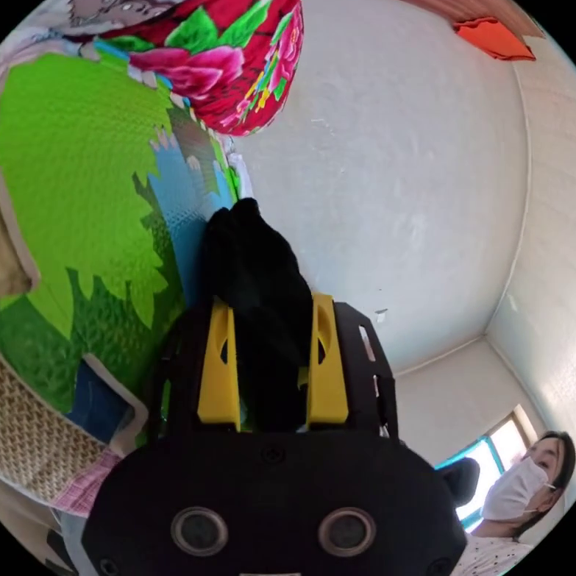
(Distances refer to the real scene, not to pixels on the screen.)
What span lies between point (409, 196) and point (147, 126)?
1.19m

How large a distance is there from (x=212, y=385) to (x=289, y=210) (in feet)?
3.14

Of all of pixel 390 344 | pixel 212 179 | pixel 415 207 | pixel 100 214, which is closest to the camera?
pixel 100 214

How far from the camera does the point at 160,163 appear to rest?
12.1 centimetres

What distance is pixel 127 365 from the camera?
7.3 centimetres

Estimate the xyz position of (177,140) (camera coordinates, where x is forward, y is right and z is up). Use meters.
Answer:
(0.152, -0.104, 0.143)

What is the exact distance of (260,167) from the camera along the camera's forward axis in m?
0.81

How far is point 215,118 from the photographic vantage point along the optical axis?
23.9cm

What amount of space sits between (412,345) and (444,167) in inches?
58.57

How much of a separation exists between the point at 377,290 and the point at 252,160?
1.03 metres

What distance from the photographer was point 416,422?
1.49 m

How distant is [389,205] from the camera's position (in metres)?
0.97

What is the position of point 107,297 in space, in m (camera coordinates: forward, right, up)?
(0.068, -0.078, -0.004)

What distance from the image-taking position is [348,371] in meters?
0.08

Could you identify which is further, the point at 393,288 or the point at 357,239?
the point at 393,288

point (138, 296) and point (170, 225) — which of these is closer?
point (138, 296)

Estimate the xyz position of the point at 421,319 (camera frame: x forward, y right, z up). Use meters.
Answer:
(1.506, 1.111, -0.257)

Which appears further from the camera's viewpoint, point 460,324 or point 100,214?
point 460,324

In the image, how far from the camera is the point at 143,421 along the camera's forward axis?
0.07 metres

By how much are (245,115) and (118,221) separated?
42.1 centimetres

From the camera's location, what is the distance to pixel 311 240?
1036 mm

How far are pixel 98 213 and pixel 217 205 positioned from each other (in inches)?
9.86

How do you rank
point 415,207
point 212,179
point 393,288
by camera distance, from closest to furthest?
point 212,179
point 415,207
point 393,288
